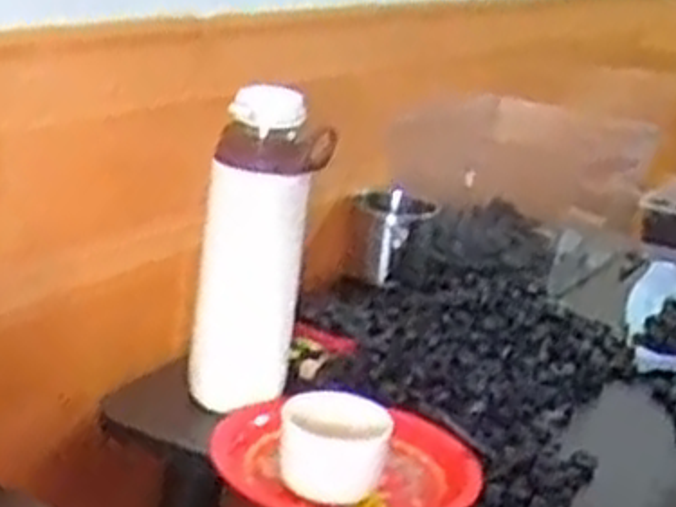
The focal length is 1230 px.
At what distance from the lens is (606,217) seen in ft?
6.99

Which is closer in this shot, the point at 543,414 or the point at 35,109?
the point at 35,109

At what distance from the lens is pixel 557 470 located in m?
0.82

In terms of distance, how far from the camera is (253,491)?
75.4 centimetres

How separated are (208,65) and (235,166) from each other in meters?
0.10

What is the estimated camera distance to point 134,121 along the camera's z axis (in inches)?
34.03

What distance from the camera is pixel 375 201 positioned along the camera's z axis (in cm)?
115.9

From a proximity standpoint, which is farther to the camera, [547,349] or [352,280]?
[352,280]

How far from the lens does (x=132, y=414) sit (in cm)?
82.8

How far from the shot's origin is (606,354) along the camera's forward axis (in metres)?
1.03

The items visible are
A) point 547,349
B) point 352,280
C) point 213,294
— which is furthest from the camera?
point 352,280

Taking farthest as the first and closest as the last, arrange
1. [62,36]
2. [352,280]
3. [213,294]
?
[352,280] > [213,294] > [62,36]

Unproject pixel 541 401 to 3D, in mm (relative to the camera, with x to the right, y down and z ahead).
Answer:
(148, 108, 914)

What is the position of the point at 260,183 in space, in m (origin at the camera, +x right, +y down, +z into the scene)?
(-0.051, -0.047, 0.814)

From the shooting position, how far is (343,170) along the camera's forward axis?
125.5cm

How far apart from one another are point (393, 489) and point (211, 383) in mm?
155

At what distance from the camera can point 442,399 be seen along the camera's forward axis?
2.909 ft

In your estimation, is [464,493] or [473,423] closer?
[464,493]

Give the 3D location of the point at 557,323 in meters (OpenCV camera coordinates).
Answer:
(0.178, 0.057, 1.015)

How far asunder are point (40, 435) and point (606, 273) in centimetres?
64.0

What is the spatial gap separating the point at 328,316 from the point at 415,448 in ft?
0.60

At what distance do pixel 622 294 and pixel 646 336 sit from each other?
7.72 inches

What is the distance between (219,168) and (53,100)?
0.12 meters
